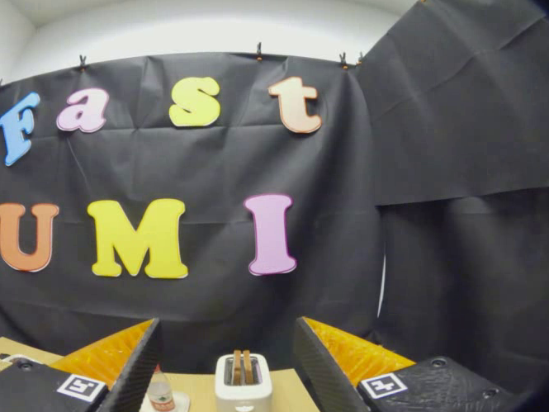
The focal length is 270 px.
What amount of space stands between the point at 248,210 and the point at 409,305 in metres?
0.635

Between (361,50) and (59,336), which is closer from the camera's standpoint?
(59,336)

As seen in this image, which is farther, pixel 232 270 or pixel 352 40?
pixel 352 40

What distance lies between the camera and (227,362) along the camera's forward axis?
53.7cm

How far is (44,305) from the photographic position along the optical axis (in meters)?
0.611

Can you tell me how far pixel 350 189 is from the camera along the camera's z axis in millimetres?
892

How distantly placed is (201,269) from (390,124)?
0.827m

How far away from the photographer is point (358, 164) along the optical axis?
901mm

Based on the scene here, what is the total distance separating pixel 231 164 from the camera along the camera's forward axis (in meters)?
0.865

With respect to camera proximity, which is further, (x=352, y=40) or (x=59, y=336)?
(x=352, y=40)

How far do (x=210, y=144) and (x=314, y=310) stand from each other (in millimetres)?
745

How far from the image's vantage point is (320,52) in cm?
102.4

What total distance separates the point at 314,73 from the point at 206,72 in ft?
1.446

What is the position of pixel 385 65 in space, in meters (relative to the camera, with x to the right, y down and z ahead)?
(0.424, -0.561, 0.756)

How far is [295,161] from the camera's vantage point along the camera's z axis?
0.899m

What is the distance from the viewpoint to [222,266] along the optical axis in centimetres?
80.7

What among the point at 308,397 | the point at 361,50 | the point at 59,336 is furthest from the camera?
the point at 361,50

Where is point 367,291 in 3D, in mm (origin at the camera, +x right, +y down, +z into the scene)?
(336, 337, 845)

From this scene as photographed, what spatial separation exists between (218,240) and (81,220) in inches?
18.70

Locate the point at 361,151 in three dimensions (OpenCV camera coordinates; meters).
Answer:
(0.318, -0.221, 0.907)

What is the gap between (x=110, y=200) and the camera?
2.437 feet

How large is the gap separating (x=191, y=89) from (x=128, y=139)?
0.321 m

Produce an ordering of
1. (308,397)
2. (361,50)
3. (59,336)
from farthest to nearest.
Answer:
(361,50) → (59,336) → (308,397)
